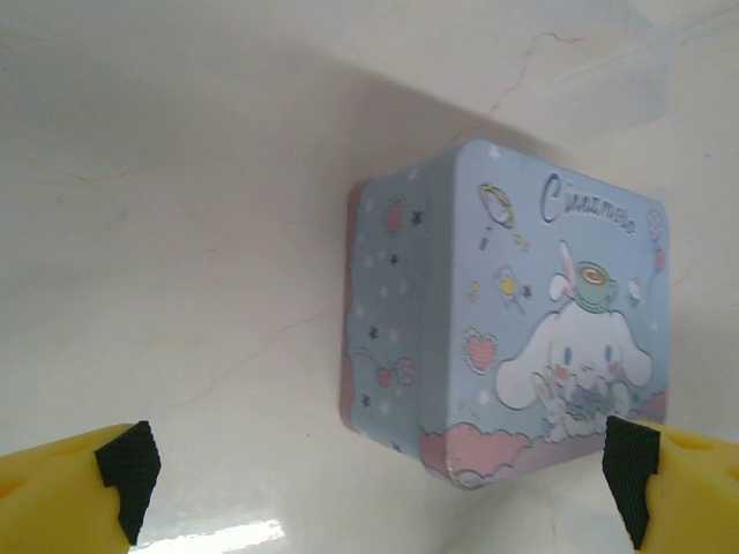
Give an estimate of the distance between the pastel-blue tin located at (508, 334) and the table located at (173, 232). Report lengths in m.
That's roughly 0.136 m.
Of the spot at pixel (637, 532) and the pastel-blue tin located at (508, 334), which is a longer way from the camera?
The pastel-blue tin located at (508, 334), by depth.
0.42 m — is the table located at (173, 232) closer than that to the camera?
Yep.
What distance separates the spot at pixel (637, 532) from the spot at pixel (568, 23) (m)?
~0.369 m
